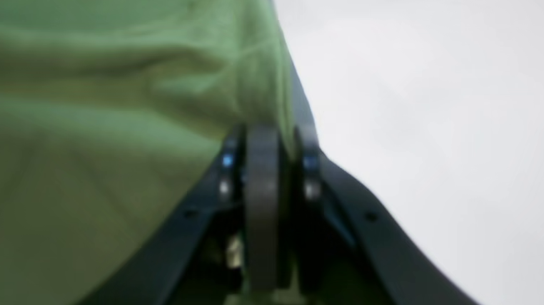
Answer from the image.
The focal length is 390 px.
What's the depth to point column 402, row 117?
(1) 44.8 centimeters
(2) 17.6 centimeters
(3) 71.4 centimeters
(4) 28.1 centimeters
2
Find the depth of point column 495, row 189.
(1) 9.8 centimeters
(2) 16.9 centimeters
2
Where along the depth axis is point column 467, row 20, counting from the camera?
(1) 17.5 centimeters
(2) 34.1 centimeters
1
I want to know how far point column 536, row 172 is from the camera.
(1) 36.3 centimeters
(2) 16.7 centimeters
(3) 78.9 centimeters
2
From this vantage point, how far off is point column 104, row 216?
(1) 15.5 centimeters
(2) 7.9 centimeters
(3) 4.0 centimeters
1
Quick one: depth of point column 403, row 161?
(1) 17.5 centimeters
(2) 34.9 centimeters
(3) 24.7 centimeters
1
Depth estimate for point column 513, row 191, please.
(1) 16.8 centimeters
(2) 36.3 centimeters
1
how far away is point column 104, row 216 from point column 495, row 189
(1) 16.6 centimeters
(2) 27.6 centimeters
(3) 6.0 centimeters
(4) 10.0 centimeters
1
